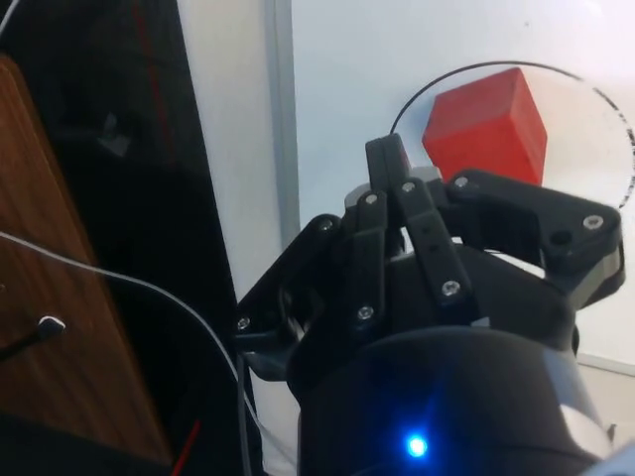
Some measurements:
Q: how far away is the cube at (486, 123) from the camera in this shot
[mm]
A: 286 millimetres
Q: Compare the depth of the spot at pixel (216, 20) and the spot at pixel (542, 47). Which is farther?
A: The spot at pixel (216, 20)
Q: Find the distance between the spot at pixel (598, 56) and the camera. [mm]
A: 315 millimetres
